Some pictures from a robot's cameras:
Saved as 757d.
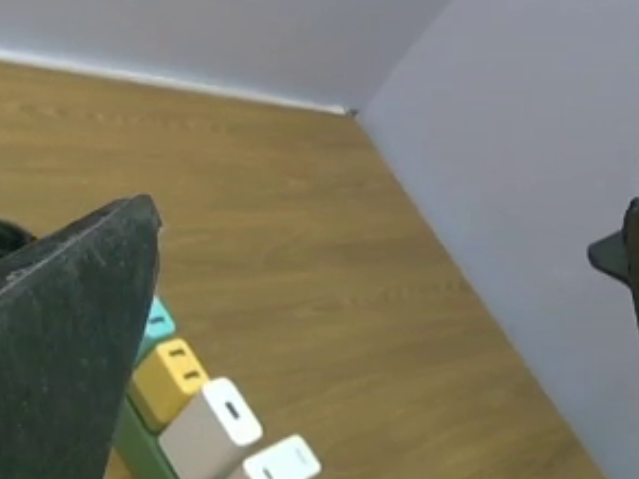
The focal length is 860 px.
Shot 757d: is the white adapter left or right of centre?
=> left
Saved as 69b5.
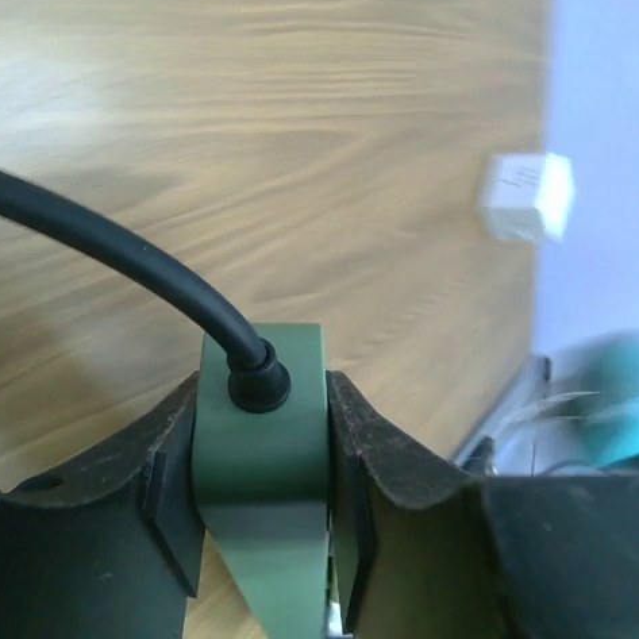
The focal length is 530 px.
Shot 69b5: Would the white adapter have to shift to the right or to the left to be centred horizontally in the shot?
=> left
